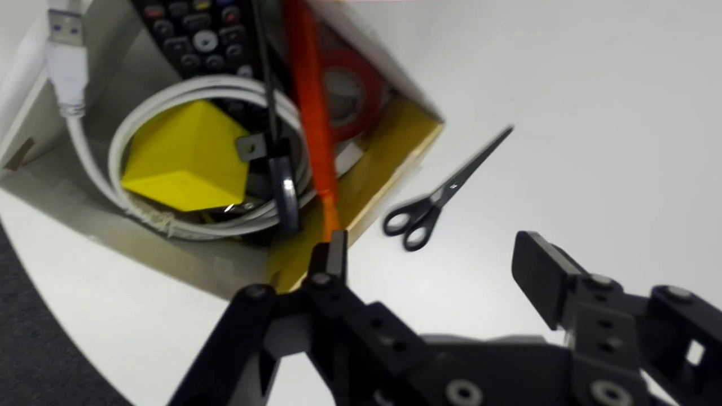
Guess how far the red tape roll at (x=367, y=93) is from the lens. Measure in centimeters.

28.8 cm

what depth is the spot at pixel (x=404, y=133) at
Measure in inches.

10.1 in

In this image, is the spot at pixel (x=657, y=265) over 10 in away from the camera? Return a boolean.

true

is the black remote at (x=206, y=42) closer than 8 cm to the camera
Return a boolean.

false

